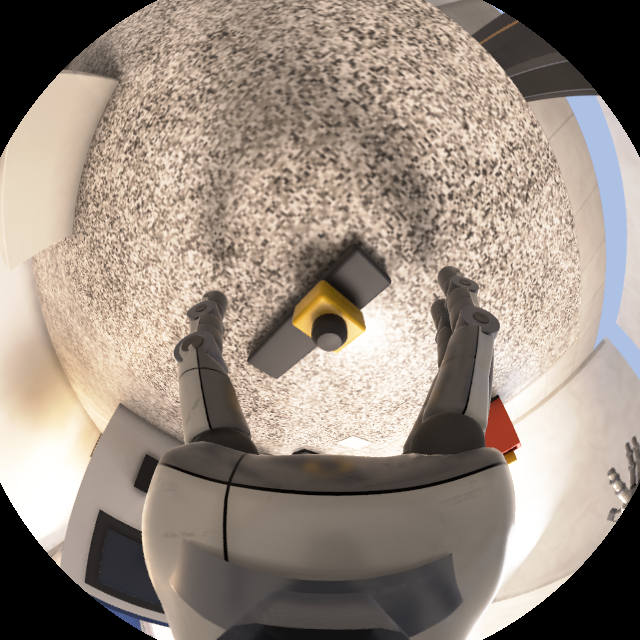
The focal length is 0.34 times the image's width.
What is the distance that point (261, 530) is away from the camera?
0.019 metres

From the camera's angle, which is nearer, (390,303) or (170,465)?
(170,465)

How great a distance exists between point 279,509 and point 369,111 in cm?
16.9

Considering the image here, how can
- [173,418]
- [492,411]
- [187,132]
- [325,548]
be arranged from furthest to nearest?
[173,418] > [492,411] > [187,132] > [325,548]

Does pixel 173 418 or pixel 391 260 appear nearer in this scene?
pixel 391 260

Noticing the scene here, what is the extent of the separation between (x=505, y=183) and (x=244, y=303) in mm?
232

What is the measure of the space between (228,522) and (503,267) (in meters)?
0.220

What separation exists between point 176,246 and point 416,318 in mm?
207

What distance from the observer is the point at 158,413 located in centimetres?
32.4

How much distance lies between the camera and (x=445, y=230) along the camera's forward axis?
0.415 feet

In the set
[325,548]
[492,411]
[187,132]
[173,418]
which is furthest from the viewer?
[173,418]

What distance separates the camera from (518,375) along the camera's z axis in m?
0.219

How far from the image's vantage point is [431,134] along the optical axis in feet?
0.291

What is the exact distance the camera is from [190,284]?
159mm

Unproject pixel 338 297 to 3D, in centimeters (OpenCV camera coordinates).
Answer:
(1.2, -1.4, 13.5)

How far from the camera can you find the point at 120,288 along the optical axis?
16.2cm

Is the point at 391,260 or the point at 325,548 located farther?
the point at 391,260

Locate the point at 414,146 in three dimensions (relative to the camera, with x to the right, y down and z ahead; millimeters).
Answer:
(59, -109, 96)

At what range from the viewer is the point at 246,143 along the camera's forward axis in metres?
0.099

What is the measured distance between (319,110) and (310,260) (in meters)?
0.104

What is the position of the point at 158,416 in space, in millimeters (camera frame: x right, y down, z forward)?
(-339, 203, 334)

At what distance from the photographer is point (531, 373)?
0.717 ft
